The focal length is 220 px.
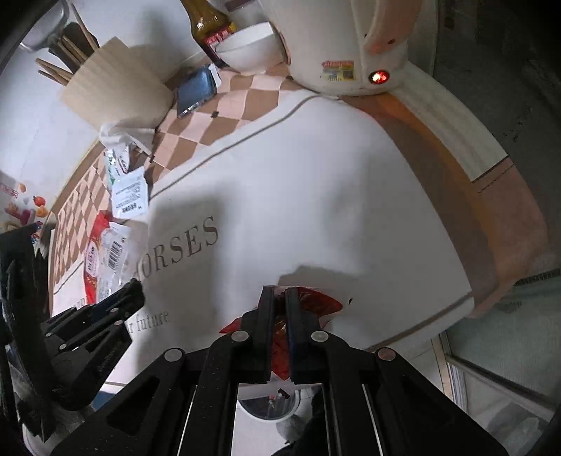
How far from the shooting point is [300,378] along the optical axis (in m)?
0.065

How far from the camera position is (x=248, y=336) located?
76 mm

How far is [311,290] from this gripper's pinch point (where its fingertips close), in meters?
0.019

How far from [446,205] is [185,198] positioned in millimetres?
238

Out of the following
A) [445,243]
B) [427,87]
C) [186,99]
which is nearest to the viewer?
[445,243]

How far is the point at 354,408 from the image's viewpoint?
4.3 centimetres

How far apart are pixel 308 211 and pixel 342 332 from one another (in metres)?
0.089

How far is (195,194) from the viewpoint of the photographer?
0.204m

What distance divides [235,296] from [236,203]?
3.05 inches

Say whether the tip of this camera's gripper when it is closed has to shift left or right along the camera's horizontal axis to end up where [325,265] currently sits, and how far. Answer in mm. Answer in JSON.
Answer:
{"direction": "right", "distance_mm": 30}

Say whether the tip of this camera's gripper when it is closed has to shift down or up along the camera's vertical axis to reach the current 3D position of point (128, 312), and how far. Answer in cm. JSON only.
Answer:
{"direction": "down", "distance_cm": 3.6}

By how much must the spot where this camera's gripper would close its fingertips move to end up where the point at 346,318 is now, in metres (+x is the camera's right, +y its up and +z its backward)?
(0.043, -0.016, -0.001)

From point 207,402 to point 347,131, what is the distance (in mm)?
198

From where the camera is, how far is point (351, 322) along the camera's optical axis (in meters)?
0.128

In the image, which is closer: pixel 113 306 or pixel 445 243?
pixel 445 243

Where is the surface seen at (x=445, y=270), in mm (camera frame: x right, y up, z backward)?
(113, -22, -115)

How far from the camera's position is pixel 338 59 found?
0.127 metres

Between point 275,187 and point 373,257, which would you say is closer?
point 373,257

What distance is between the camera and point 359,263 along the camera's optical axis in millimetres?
137

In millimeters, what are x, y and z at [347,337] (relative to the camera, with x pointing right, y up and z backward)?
(45, -65, -126)

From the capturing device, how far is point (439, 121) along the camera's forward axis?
0.456 ft

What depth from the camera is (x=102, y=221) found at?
0.258m

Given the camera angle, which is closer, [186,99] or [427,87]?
[427,87]

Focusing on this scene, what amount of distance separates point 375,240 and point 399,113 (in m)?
0.129

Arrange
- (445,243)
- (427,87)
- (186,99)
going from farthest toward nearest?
(186,99)
(427,87)
(445,243)

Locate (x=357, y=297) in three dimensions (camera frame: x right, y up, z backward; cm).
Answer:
(5.1, -3.9, -13.1)

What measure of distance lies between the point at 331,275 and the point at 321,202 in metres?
0.053
